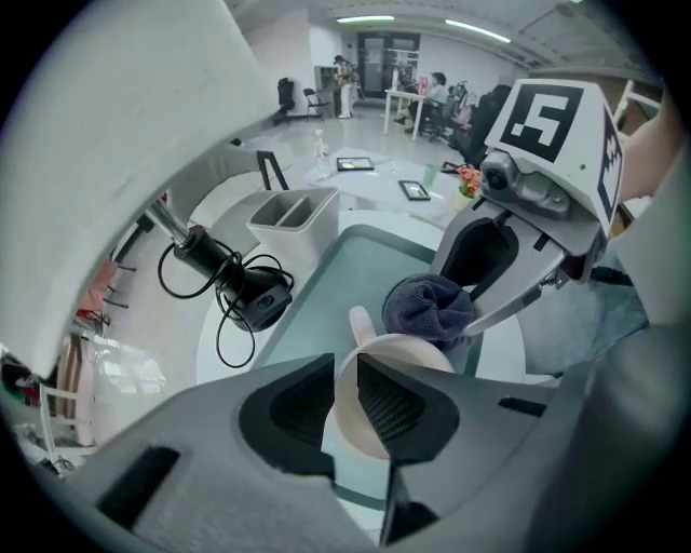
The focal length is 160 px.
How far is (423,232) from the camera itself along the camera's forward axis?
10.63 inches

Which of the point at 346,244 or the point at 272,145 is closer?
the point at 346,244

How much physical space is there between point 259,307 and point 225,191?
222.3cm

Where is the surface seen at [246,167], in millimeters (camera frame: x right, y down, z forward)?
(-468, -514, 626)

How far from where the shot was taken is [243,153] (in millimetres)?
573

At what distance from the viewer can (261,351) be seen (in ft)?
0.559

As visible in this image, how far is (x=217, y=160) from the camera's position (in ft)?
1.798

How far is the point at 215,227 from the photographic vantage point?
0.629m

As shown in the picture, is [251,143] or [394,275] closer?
[394,275]

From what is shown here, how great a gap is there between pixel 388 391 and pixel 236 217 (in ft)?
2.753

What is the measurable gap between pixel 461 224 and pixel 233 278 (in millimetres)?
230

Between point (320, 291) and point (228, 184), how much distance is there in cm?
238.3

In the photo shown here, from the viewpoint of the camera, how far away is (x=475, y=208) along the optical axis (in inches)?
4.69

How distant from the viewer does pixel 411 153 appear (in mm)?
2104

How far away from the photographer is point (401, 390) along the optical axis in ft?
0.212

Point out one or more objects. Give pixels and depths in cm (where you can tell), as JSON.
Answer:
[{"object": "black hair dryer", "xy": [244, 285], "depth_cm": 16.8}, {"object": "teal tray", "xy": [356, 270], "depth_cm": 23.5}, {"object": "white bin", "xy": [290, 216], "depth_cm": 21.8}, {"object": "white mug", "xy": [433, 355]}]

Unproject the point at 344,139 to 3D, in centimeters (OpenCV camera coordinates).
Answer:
(-0.4, -232.9, 232.6)

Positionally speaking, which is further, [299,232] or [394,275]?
[394,275]
